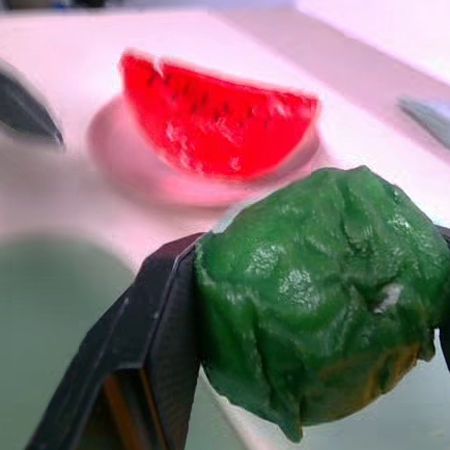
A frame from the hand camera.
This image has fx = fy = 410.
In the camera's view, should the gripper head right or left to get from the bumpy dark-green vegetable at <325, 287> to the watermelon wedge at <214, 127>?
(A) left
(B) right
(A) left
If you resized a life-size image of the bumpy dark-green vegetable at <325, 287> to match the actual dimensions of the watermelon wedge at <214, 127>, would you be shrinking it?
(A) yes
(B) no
(B) no
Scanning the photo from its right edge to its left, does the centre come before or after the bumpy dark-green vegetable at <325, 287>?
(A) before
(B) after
(B) after
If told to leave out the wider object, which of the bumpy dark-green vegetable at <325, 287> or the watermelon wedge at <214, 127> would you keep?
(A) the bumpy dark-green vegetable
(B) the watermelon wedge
(A) the bumpy dark-green vegetable
